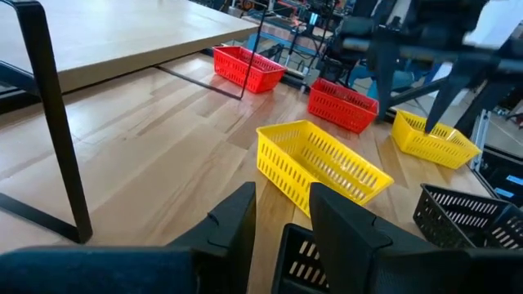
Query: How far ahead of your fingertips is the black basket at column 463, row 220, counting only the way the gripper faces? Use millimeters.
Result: 227 millimeters
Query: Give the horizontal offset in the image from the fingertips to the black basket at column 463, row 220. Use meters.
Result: 0.280 meters right
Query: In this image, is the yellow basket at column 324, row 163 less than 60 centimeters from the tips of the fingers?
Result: yes
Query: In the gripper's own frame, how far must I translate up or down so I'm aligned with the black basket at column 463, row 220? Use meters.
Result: 0.172 meters down
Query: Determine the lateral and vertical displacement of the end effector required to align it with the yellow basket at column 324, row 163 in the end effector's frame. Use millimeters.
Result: 77 millimeters right, 96 millimeters down
